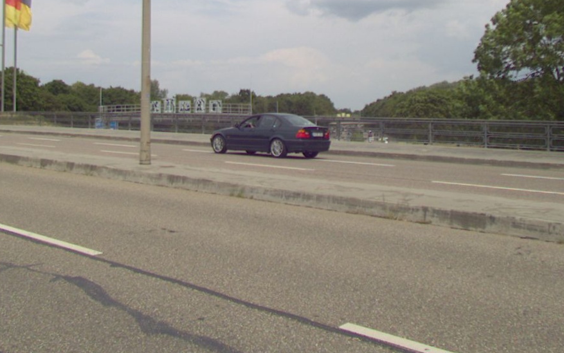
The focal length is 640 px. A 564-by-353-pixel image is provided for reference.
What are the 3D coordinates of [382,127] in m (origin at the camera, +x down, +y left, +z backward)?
(-2.02, -4.22, -27.33)

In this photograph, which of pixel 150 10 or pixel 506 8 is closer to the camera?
pixel 150 10

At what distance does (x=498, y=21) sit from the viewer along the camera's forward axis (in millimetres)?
26448

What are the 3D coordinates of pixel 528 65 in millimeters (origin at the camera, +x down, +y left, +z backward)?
(-4139, -9340, -24736)

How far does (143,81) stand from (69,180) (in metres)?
2.33

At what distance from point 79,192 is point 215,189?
2391mm

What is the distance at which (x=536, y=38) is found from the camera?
78.9 feet

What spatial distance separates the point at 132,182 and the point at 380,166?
9029mm

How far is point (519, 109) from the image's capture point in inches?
991

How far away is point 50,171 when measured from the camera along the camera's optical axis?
1340 cm

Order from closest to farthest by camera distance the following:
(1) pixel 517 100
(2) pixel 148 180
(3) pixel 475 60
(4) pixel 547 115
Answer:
(2) pixel 148 180, (4) pixel 547 115, (1) pixel 517 100, (3) pixel 475 60

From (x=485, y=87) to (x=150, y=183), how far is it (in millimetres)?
18921

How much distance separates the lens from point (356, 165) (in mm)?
18759

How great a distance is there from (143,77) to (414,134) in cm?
1630

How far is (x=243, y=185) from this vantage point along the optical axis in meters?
9.81

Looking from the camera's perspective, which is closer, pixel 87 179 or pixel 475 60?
pixel 87 179

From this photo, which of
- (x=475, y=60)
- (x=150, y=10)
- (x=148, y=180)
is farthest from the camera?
(x=475, y=60)

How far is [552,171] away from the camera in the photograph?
1850 cm

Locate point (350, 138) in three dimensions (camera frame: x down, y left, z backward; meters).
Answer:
(-1.12, -1.98, -19.02)

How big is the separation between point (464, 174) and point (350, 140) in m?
3.98

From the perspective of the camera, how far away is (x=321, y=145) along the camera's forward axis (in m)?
18.7

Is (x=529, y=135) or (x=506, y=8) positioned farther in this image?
(x=506, y=8)

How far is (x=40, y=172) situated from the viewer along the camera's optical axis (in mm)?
13555
